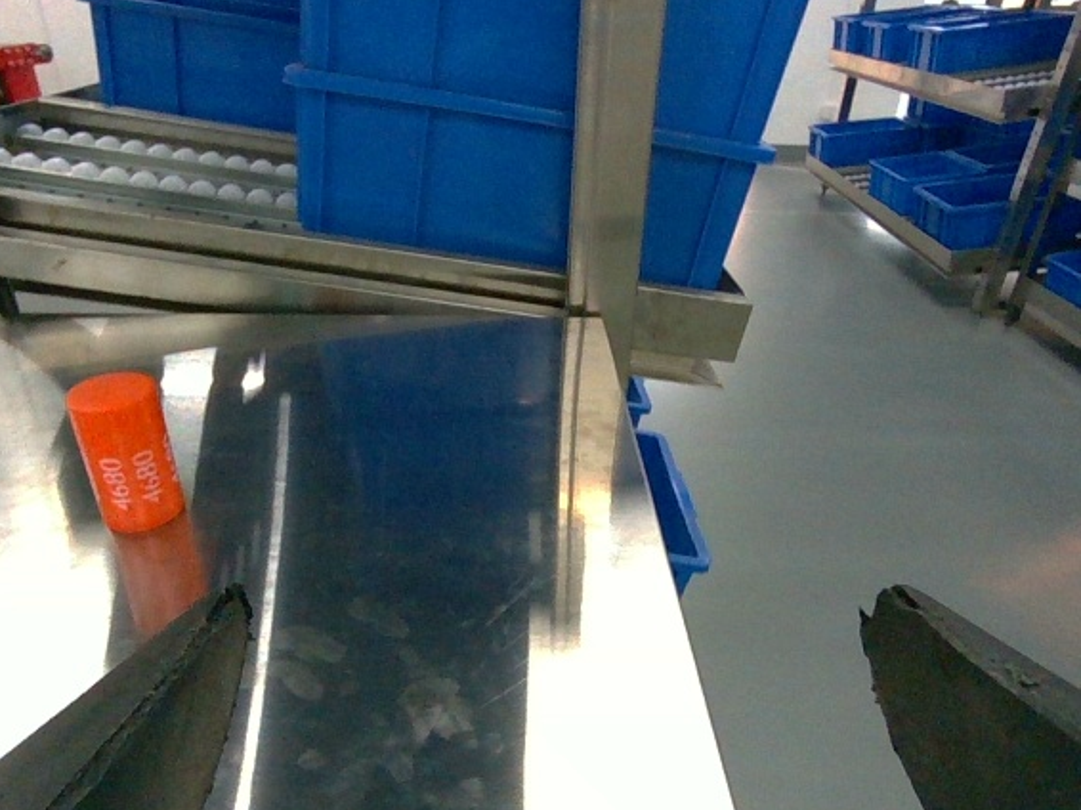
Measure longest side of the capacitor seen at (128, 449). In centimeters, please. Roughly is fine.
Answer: around 9 centimeters
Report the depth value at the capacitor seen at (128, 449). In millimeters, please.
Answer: around 419 millimeters
